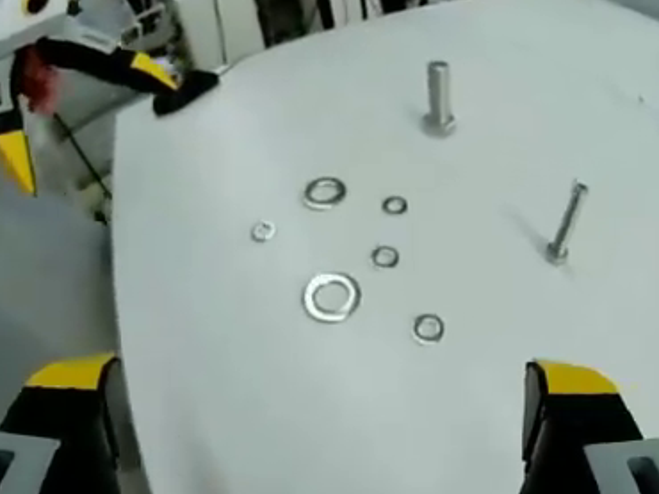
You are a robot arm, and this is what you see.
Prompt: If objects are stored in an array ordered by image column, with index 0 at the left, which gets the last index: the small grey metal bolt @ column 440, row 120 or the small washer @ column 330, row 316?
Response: the small grey metal bolt

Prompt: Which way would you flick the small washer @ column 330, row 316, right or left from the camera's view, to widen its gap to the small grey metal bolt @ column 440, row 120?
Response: left

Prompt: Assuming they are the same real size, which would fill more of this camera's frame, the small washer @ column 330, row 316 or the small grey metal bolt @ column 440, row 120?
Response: the small washer

